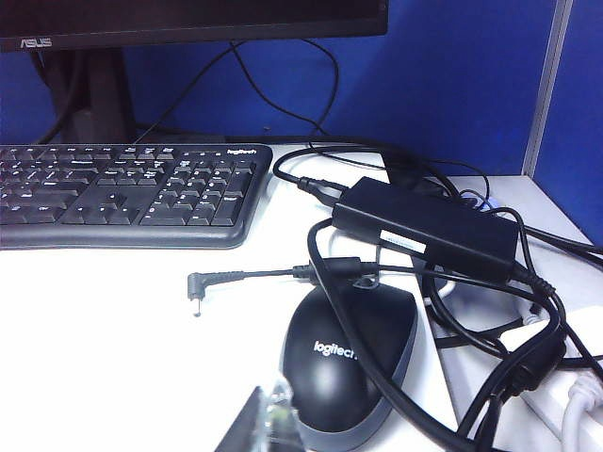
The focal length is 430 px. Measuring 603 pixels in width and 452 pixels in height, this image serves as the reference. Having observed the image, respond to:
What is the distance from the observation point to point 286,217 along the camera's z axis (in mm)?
377

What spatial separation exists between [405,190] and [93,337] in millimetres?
256

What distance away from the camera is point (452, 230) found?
312 mm

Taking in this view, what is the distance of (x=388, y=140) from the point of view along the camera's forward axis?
56.3 centimetres

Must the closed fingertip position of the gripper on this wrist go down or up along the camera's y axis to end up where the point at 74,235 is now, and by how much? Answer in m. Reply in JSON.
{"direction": "up", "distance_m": 0.028}

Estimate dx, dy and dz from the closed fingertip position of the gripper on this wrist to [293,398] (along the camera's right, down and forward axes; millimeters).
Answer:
(3, 40, 94)

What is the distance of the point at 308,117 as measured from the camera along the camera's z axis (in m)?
0.550

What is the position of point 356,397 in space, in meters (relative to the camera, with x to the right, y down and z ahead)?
(0.021, 0.074, 0.185)

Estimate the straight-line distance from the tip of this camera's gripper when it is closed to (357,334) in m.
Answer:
0.103

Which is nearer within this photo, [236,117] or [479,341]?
[479,341]

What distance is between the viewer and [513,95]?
52.9 centimetres

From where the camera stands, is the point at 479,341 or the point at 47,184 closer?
the point at 479,341

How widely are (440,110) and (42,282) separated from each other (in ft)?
1.522

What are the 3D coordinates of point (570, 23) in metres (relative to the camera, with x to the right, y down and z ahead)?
(0.293, -0.224, 0.475)

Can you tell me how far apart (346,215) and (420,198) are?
7.0 cm

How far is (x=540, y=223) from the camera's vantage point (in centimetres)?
47.7

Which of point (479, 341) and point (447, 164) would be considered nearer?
point (479, 341)

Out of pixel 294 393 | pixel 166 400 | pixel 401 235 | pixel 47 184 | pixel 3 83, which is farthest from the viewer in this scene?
pixel 3 83

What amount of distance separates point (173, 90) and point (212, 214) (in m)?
0.264

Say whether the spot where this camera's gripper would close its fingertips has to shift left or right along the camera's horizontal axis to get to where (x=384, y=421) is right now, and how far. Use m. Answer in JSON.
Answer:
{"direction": "right", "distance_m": 0.046}

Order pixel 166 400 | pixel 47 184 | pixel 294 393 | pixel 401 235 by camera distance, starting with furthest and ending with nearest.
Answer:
pixel 47 184 > pixel 401 235 > pixel 166 400 > pixel 294 393

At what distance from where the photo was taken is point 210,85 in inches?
20.90

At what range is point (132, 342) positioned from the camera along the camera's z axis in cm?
25.4

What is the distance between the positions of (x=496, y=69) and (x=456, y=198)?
184 mm

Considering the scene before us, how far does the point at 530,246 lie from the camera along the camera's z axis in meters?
0.436

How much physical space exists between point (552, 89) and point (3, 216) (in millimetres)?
589

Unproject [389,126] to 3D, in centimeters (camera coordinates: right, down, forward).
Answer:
(10.7, -12.7, 55.3)
